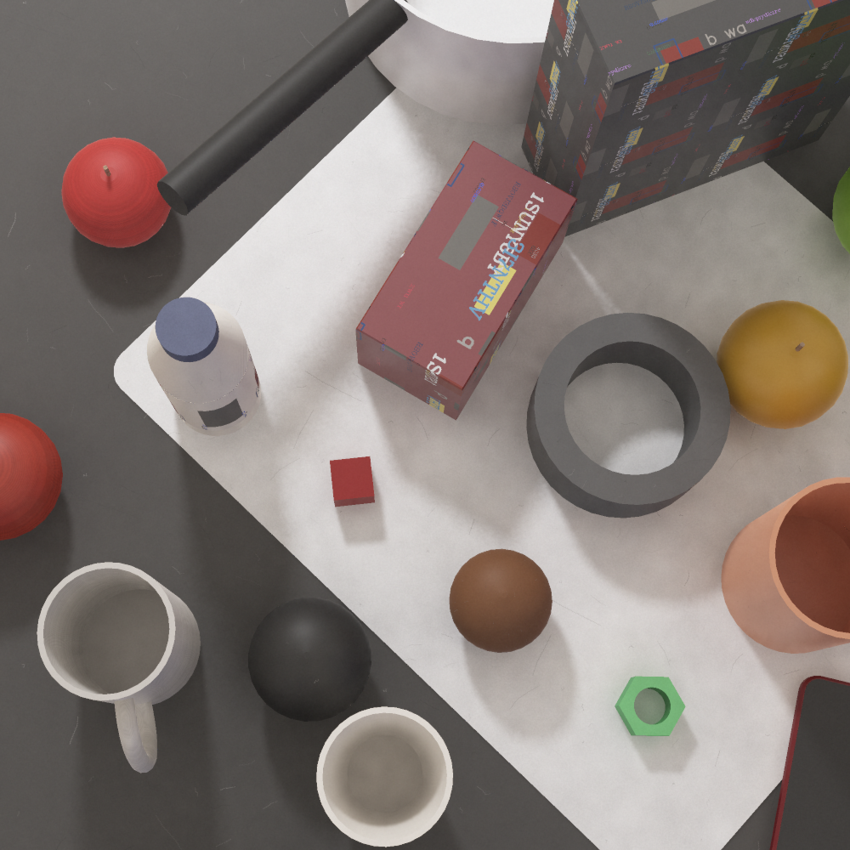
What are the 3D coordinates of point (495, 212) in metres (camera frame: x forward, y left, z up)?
(0.835, -0.039, 0.117)

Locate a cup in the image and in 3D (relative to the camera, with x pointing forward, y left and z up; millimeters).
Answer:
[384, 776], at (840, 22, -194)

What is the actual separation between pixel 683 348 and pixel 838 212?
0.127m

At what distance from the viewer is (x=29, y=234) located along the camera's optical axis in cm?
90.5

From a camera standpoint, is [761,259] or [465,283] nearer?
[465,283]

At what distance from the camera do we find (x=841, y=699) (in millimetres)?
851

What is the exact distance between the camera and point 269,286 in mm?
901

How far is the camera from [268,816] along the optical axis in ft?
2.750

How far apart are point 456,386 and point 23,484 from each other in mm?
238

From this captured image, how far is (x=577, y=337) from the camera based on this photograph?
850 mm

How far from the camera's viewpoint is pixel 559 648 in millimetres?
861

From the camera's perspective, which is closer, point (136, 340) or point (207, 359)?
point (207, 359)

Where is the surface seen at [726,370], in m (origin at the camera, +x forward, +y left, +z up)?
(0.852, -0.169, 0.031)

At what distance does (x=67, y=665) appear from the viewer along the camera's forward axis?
0.792 metres

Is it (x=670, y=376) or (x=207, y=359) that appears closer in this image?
(x=207, y=359)

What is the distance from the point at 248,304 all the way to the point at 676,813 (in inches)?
14.99

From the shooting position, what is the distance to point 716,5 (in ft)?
2.336

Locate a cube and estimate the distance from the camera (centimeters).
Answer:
[352,481], 85.5 centimeters

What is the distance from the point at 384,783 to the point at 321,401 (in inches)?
8.68
